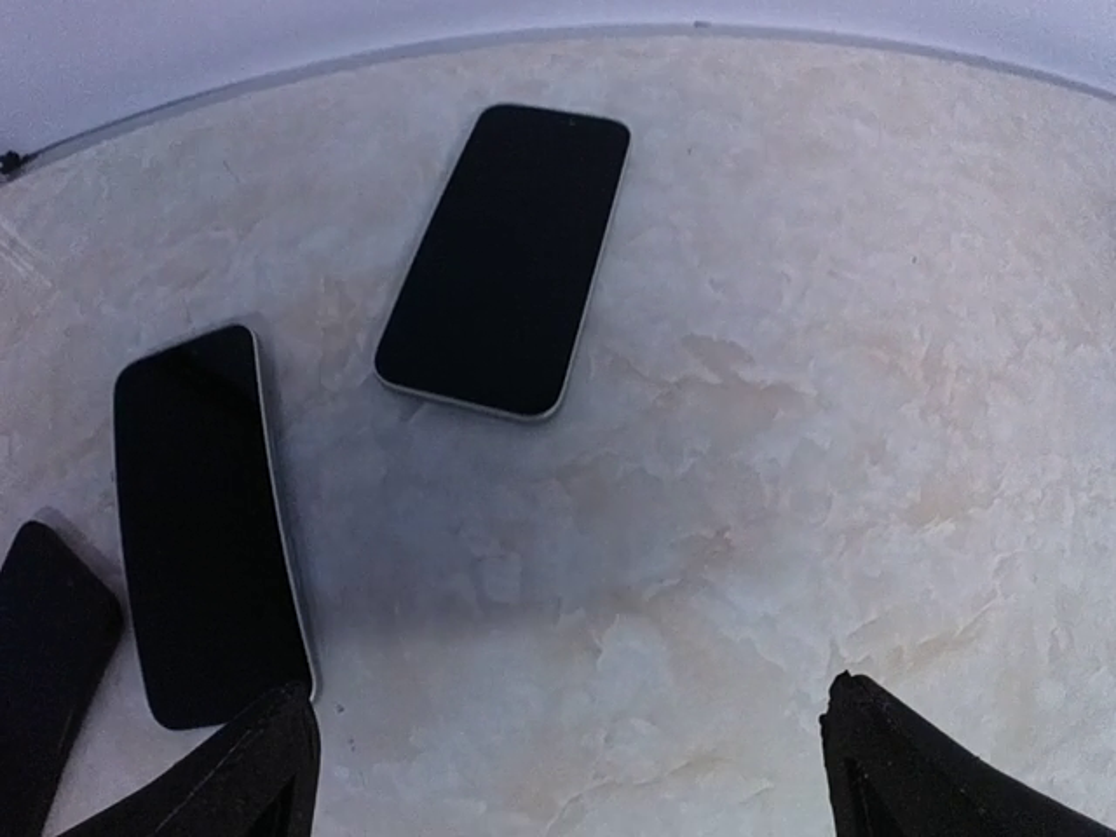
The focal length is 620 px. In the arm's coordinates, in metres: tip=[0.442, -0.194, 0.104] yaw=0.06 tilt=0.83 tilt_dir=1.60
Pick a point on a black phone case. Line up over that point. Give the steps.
Black phone case: pixel (60, 618)
Where the gripper would land: (558, 690)
Error right in the picture ≈ -0.195 m
Error up in the picture ≈ 0.009 m
Picture right, in the arm's axes = (cos(yaw), sin(yaw)) = (cos(0.06), sin(0.06)) = (0.998, 0.060)
Picture up, in the arm's axes = (-sin(yaw), cos(yaw)) = (-0.060, 0.998)
Move = error right * picture right + error up * picture up = -0.195 * (0.998, 0.060) + 0.009 * (-0.060, 0.998) = (-0.195, -0.003) m
Goal = tip + move = (0.442, -0.194) + (-0.195, -0.003) = (0.247, -0.197) m
Distance to move = sqrt((-0.195)^2 + (-0.003)^2) = 0.195 m
Already lined up (within 0.02 m)? 0.195 >= 0.02, so no
